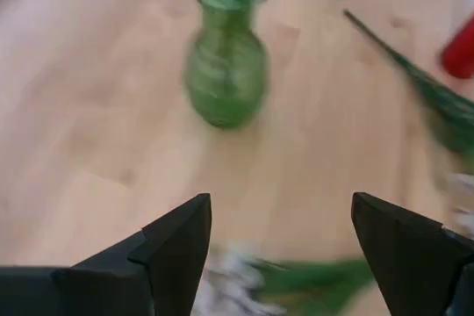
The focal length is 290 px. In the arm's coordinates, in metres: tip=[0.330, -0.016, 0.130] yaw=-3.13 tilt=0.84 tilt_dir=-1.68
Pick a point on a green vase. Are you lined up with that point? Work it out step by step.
Green vase: pixel (226, 71)
Where the gripper would land if lowered straight down: (246, 263)
Gap right in the picture ≈ -0.025 m
Gap up in the picture ≈ 0.125 m
Picture right, in the arm's axes = (cos(yaw), sin(yaw)) = (cos(-3.13), sin(-3.13)) = (-1.000, -0.012)
Picture up, in the arm's axes = (-sin(yaw), cos(yaw)) = (0.012, -1.000)
Move = gap right × picture right + gap up × picture up = -0.025 × (-1.000, -0.012) + 0.125 × (0.012, -1.000) = (0.027, -0.125) m
Target = tip + move = (0.330, -0.016) + (0.027, -0.125) = (0.357, -0.141) m
Distance to move = √(0.027² + (-0.125)²) = 0.128 m
Lined up (within 0.02 m)? 0.128 ≥ 0.02, so no
